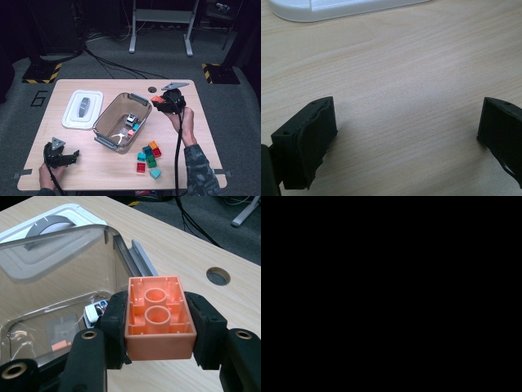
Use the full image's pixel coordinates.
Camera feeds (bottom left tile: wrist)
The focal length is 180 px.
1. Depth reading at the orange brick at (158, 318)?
9.5 cm
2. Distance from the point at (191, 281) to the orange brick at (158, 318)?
28.2 cm
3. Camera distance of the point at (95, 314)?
26.4 cm
